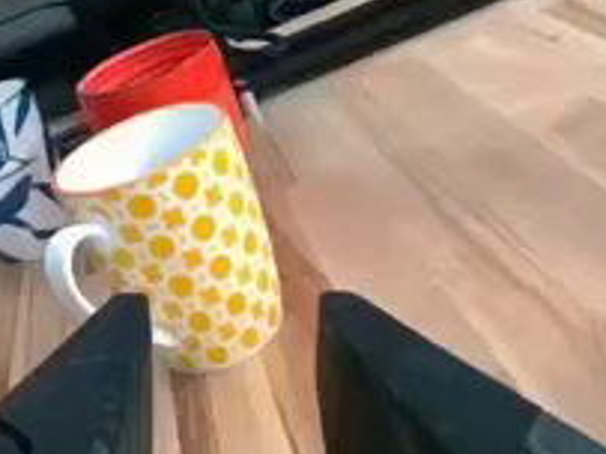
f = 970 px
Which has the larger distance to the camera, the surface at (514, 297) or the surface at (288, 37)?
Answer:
the surface at (288, 37)
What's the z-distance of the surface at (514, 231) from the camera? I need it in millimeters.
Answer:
468 mm
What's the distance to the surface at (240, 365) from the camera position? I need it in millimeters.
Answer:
440 mm
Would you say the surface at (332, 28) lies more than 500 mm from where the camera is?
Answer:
yes
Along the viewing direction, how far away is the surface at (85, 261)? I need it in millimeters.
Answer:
428 mm
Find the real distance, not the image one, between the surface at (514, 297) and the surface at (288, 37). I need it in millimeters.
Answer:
437 mm
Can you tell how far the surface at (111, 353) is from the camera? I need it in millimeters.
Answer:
86 mm
